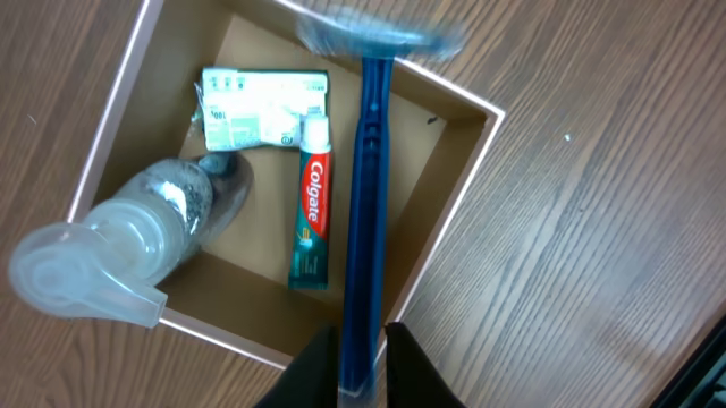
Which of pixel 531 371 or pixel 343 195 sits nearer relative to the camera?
pixel 343 195

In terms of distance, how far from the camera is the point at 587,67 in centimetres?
29.0

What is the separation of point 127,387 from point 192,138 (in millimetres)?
235

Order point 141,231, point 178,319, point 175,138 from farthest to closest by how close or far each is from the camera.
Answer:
point 175,138 → point 178,319 → point 141,231

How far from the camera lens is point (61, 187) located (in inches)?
11.57

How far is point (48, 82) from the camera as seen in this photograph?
276mm

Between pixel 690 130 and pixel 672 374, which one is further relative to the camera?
pixel 672 374

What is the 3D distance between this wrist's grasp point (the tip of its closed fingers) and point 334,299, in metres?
0.23

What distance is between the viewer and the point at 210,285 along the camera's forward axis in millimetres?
261

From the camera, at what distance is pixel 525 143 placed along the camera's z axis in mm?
300

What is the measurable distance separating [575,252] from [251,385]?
0.31m

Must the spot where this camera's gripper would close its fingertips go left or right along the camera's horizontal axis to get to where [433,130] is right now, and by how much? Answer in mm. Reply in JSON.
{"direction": "right", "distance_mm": 56}

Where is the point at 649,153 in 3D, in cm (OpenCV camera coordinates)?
(23.9, -4.4, 30.7)

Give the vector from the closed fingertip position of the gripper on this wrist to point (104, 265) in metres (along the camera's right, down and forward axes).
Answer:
(-0.098, -0.011, 0.043)

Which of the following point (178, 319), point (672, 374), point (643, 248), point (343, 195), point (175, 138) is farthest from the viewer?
point (672, 374)

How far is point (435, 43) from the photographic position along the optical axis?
282mm

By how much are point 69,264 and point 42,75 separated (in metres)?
0.23

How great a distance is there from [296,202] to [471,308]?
0.18 meters

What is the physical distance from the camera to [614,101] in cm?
29.7

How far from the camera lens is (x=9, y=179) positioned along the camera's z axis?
0.955 ft

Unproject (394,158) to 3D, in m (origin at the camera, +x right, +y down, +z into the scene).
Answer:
(0.024, -0.038, 0.299)

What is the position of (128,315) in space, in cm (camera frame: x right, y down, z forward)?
(-8.8, 4.1, 13.6)

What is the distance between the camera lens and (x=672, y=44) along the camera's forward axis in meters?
0.29

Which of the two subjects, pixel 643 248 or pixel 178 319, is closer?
pixel 178 319

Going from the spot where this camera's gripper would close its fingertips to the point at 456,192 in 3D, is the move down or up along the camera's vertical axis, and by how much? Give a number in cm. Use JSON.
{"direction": "up", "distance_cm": 4.1}

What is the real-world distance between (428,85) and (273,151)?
141 millimetres

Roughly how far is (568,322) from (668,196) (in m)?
0.14
